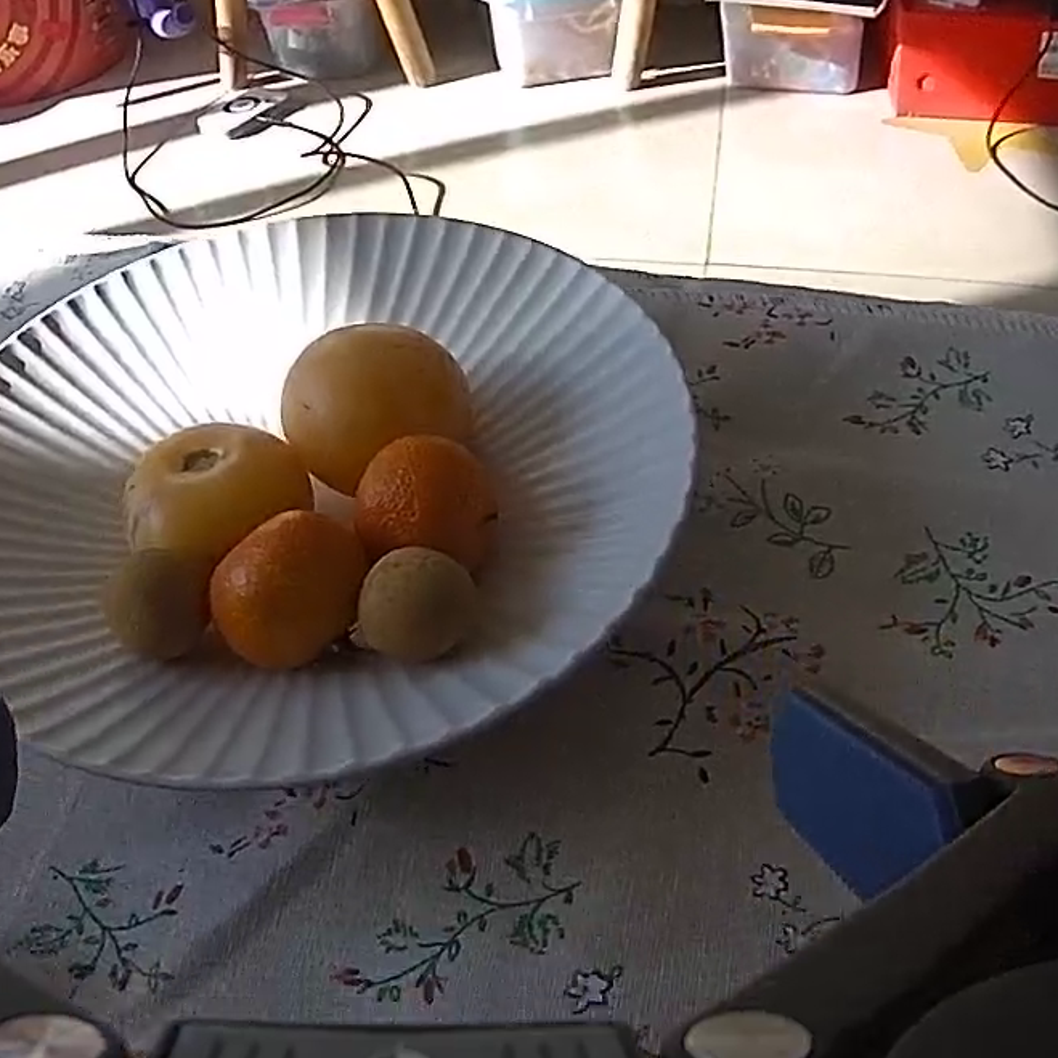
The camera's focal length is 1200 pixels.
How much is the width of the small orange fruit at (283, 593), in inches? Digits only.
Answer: 1.5
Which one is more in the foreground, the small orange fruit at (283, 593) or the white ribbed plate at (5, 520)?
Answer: small orange fruit
